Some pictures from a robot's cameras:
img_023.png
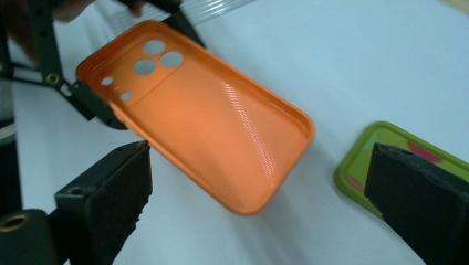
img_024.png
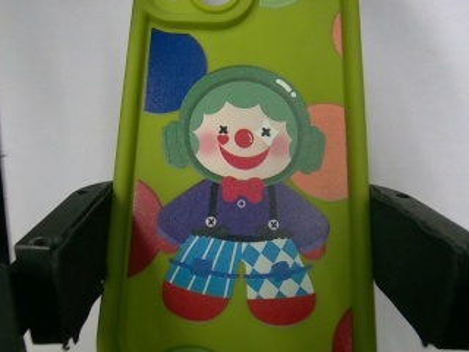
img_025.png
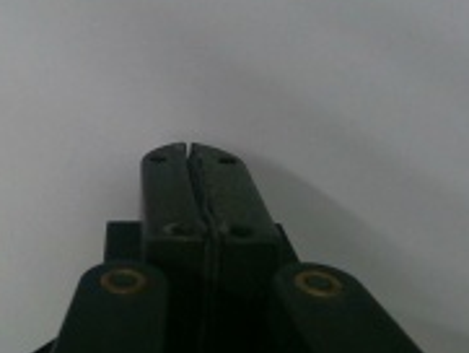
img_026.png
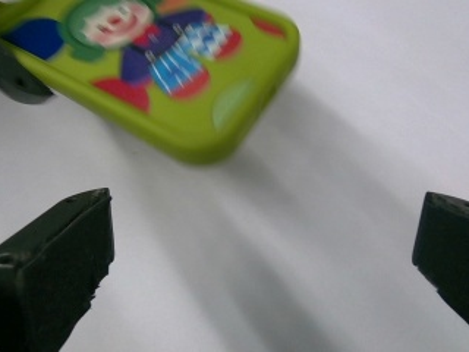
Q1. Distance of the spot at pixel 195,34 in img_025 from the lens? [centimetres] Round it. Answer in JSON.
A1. {"result_cm": 13}

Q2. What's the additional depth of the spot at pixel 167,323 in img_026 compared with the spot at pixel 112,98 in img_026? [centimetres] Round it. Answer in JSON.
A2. {"result_cm": 4}

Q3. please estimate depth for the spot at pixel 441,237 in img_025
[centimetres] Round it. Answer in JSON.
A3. {"result_cm": 12}

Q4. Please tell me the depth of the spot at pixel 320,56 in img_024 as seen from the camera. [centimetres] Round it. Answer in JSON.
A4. {"result_cm": 9}

